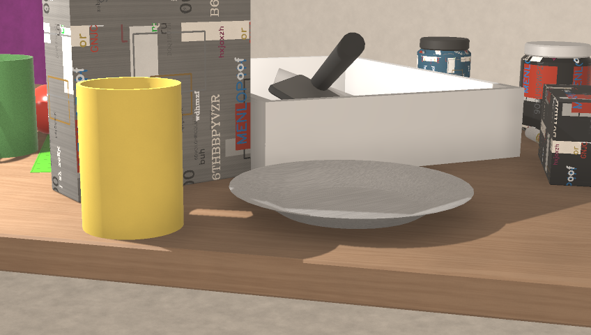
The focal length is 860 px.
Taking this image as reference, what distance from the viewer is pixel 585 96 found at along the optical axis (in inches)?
32.68

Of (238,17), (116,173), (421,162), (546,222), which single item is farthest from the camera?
(421,162)

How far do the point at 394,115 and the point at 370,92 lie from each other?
0.35 m

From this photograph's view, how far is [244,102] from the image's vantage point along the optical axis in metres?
0.82

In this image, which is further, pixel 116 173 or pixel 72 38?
pixel 72 38

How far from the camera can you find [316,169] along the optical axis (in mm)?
799

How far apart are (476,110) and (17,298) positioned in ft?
6.97

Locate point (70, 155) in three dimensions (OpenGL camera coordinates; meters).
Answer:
(-0.190, 0.010, -0.730)

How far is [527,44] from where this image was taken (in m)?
1.07

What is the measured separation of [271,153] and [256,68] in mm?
417

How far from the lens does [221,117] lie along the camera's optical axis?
80.6 cm

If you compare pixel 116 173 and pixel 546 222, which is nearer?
pixel 116 173

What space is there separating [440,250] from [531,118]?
511 mm

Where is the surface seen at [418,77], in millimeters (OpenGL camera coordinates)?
(156, 114, -1090)

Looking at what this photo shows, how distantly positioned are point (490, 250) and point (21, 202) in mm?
391

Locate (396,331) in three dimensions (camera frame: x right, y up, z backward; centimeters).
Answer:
(28.8, -46.9, -246.3)

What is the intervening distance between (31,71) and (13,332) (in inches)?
66.84

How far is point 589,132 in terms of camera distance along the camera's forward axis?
0.79 m

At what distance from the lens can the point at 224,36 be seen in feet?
2.60

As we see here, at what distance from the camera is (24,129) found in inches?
35.94

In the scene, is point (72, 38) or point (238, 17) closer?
point (72, 38)

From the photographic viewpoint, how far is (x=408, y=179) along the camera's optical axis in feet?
2.55

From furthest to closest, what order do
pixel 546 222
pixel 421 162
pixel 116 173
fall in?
1. pixel 421 162
2. pixel 546 222
3. pixel 116 173
